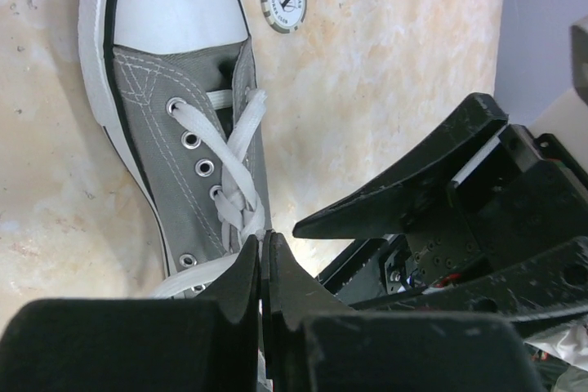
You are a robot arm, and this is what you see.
The fingertips would draw level with the round token seen at (279, 18) after a forward move of 6.2 inches.
The shoe seen at (175, 97) is at a depth of 6.0 inches.
To be in line with the shoe seen at (175, 97), the fingertips should slide 1.6 inches left.
